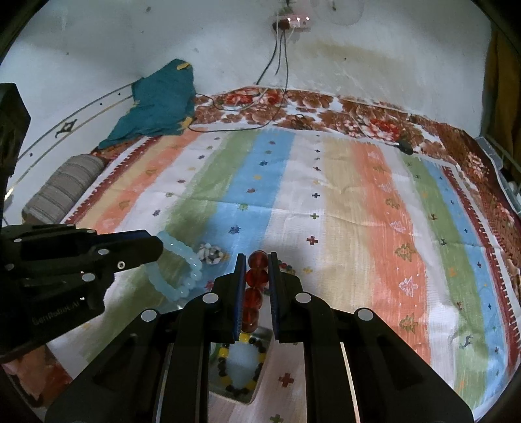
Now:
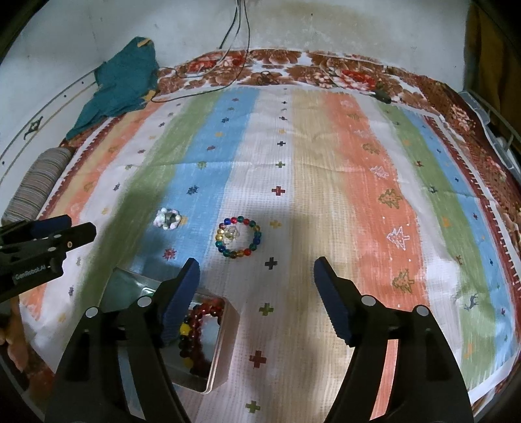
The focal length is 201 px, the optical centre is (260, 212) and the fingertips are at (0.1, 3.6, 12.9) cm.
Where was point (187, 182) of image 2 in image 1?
[228, 221]
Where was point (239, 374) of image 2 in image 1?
[267, 392]
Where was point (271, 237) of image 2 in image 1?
[303, 281]
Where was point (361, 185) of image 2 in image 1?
[381, 239]
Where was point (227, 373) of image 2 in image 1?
[260, 390]
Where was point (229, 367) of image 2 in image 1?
[260, 385]
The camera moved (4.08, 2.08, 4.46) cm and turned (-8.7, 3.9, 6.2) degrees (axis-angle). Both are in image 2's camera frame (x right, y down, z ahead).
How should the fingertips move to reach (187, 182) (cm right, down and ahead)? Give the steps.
Match in image 1: (228, 221)
Lens distortion: too large to triangulate
Depth ~ 33.2 cm
Right of the camera ~ -12.7 cm
Down from the camera ~ -5.4 cm
From the fingertips = (right, down, depth) - fingertips = (-12.7, -5.4, 33.2) - (0.1, 3.6, 12.9) = (-12.8, -9.0, 20.3) cm
If I closed now, would that point be between the fingertips? no
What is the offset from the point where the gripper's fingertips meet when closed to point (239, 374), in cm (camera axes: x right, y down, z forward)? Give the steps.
Match in image 1: (267, 392)
Lens distortion: too large to triangulate
Depth ~ 15.5 cm
Right of the camera ~ -2.1 cm
Down from the camera ~ 16.6 cm
From the fingertips = (right, down, depth) - fingertips = (-2.1, 16.6, 15.5) - (0.1, 3.6, 12.9) = (-2.2, 13.0, 2.6) cm
If I closed now, would that point be between the fingertips? no
